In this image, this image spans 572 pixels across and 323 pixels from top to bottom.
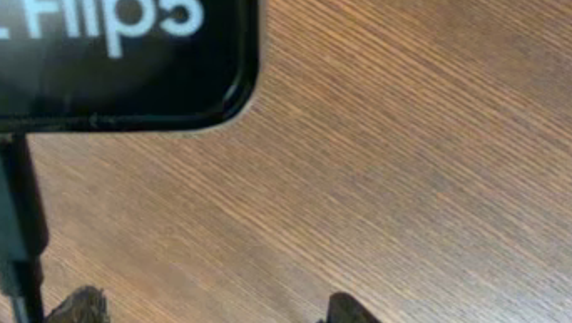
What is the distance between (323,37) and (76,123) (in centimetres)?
18.7

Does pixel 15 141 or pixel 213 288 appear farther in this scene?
pixel 213 288

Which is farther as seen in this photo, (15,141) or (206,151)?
(206,151)

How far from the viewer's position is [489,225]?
242 mm

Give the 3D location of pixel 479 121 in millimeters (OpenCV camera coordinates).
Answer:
(78, -17, 234)

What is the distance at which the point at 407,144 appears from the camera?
0.24 meters

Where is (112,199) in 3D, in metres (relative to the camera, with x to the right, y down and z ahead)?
(-0.087, 0.019, 0.265)

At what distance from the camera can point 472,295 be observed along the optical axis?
25.0 centimetres

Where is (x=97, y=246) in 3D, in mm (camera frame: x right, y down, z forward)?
(-96, 44, 272)

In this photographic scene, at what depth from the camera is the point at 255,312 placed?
267mm

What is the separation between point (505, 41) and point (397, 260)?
103 mm

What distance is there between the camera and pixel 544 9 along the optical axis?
22.1 centimetres

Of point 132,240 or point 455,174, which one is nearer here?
point 455,174

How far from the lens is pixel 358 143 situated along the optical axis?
0.24 meters

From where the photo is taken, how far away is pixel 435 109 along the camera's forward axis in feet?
0.77

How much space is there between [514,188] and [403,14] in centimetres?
8.5

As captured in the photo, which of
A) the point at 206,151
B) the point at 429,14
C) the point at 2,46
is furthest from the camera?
the point at 206,151

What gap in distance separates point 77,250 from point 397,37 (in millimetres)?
187

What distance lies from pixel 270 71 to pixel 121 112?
0.19m

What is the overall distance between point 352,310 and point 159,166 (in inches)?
7.35

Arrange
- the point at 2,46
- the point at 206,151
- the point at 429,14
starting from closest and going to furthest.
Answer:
the point at 2,46 → the point at 429,14 → the point at 206,151

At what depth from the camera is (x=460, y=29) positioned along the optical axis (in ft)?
0.74

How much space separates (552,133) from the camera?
231mm
